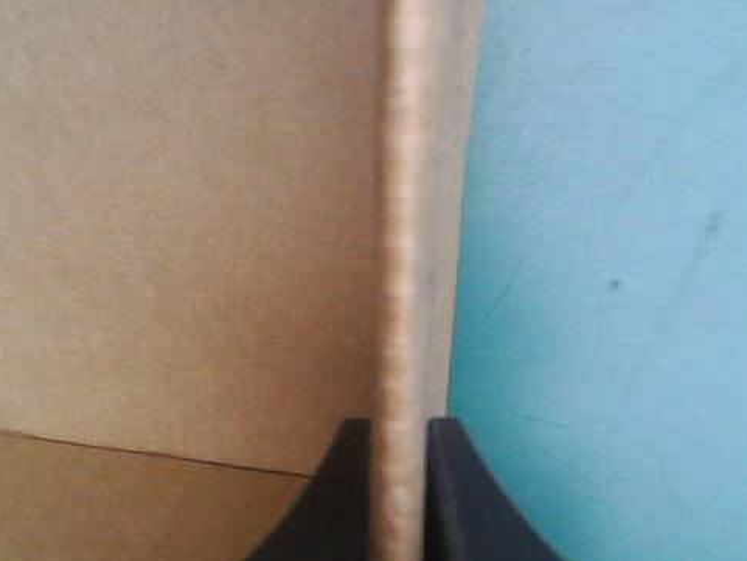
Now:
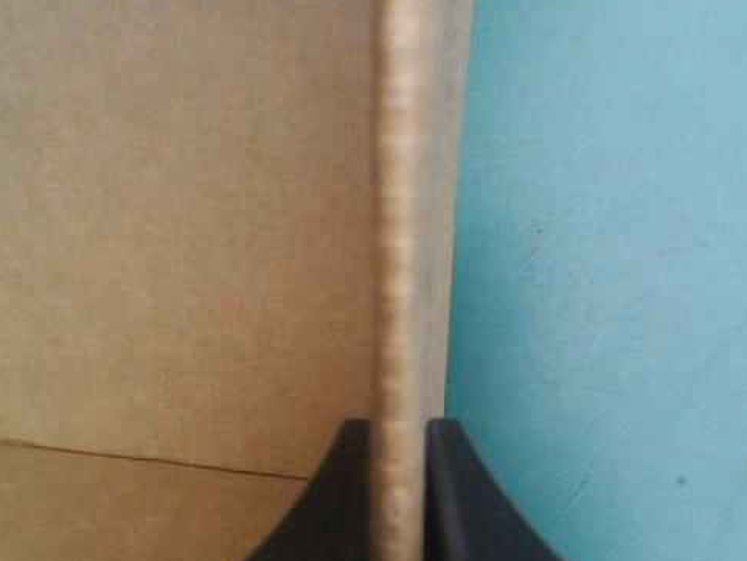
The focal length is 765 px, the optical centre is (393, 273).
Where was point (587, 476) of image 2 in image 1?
[510, 289]
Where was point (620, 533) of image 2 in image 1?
[545, 349]
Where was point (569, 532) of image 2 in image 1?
[488, 351]
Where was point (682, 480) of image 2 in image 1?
[616, 288]
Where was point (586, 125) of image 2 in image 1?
out of view
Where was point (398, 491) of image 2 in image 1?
moved
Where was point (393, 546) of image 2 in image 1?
moved
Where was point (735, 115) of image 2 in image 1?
out of view
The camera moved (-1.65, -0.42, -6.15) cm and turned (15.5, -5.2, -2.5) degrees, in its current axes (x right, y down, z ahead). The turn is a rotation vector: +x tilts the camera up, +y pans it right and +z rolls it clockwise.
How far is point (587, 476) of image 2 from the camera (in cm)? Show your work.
In image 1: (510, 289)
Lens distortion: small
Without the rotation = (510, 289) rotated by (-15.5, 5.2, 2.5) degrees = (584, 512)
Disparity in y = 512 − 476 = 36 px
Pixels from centre = 512 − 273 = 239 px
Depth = (focal length × move down − pixels from centre × move ahead) ÷ disparity = (765 × (-0.42) − 239 × (-6.15)) ÷ 36 = (-321.3 − (-1469.85)) ÷ 36 = 1148.55 ÷ 36 = 31.9 cm
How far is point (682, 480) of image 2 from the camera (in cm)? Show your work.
In image 1: (616, 288)
Lens distortion: small
Without the rotation = (616, 288) rotated by (-15.5, 5.2, 2.5) degrees = (701, 518)
Disparity in y = 518 − 480 = 38 px
Pixels from centre = 518 − 273 = 245 px
Depth = (focal length × move down − pixels from centre × move ahead) ÷ disparity = (765 × (-0.42) − 245 × (-6.15)) ÷ 38 = (-321.3 − (-1506.75)) ÷ 38 = 1185.45 ÷ 38 = 31.2 cm
